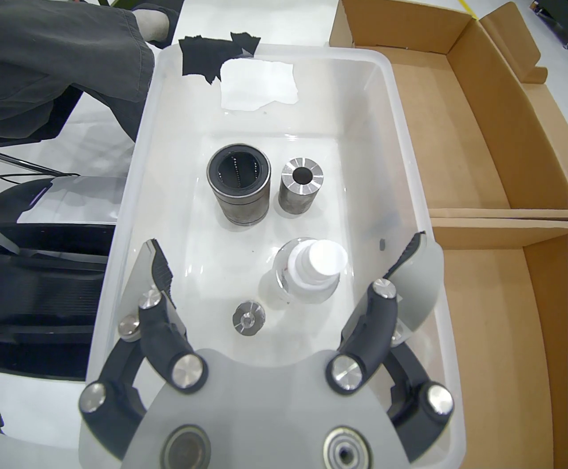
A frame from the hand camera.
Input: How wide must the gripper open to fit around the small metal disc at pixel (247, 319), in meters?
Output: 0.024 meters
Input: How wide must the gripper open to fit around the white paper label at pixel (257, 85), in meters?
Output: 0.045 meters
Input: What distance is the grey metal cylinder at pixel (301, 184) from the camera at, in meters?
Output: 0.203 meters
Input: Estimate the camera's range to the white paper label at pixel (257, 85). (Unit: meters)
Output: 0.201 meters
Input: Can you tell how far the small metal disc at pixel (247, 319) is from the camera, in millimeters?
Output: 155 millimeters
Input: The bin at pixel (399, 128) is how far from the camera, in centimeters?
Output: 15.4 centimeters
